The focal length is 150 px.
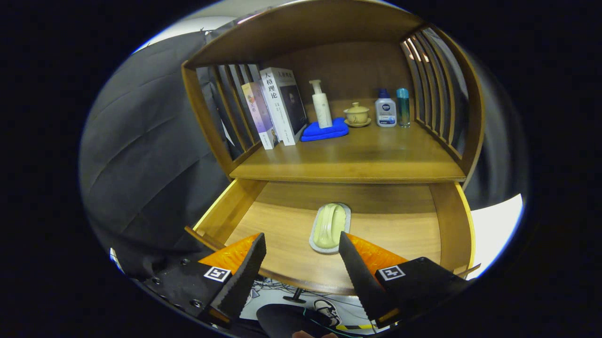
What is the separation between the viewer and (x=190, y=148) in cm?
71.2

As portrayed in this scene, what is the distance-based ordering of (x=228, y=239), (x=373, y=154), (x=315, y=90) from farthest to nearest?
(x=315, y=90)
(x=228, y=239)
(x=373, y=154)

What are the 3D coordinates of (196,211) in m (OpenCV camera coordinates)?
(-0.668, 0.260, 0.755)

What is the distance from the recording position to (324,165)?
0.302 metres

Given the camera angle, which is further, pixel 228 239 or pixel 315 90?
pixel 315 90

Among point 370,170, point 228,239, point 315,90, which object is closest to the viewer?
point 370,170

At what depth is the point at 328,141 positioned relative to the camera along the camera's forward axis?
396 millimetres

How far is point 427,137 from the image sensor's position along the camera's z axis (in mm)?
301

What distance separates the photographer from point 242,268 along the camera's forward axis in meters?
0.074

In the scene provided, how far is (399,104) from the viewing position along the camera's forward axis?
345 millimetres

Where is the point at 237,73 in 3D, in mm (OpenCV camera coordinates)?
(-212, -366, 346)

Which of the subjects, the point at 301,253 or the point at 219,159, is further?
the point at 219,159

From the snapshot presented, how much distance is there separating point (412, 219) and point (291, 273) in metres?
0.276

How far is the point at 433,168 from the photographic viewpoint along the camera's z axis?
206mm

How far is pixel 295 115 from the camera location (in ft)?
1.402

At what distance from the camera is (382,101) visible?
1.156 feet

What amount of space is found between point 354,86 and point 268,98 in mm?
291

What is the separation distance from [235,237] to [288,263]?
6.52 inches

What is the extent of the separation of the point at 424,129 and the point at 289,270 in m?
0.545

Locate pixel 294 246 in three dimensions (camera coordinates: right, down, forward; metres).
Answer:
(-0.023, 0.171, 0.289)

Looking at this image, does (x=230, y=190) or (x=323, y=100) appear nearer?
(x=230, y=190)

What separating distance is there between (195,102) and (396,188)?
54.1cm

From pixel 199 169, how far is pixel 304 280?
2.897 feet
